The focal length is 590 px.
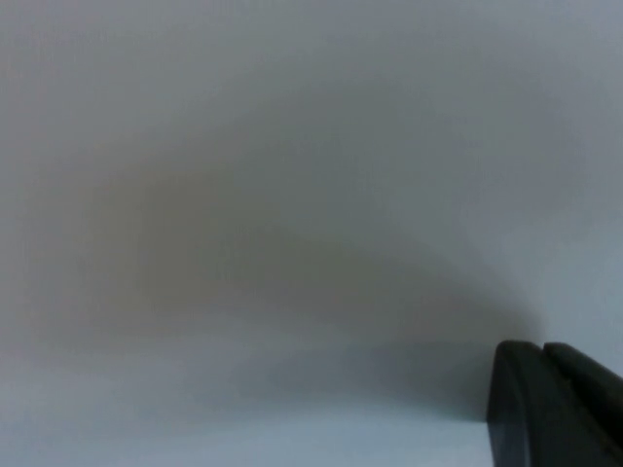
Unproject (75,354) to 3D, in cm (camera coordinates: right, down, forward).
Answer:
(-4.5, 2.2, 11.4)

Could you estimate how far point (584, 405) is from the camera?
89 mm

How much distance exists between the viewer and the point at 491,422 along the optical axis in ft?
0.376

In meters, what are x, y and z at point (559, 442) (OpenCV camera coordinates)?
(0.033, 0.026, 0.077)

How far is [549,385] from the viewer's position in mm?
92

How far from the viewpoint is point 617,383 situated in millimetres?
93

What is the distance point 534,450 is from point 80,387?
8.2 cm

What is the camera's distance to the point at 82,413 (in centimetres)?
11.4

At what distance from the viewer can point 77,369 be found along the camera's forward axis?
0.375ft

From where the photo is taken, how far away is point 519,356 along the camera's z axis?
0.103 meters

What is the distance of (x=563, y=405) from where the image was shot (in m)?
0.086

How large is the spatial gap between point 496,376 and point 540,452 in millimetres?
36

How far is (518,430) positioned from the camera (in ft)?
0.304

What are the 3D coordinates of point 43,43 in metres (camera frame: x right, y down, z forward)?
(-0.050, -0.038, 0.112)
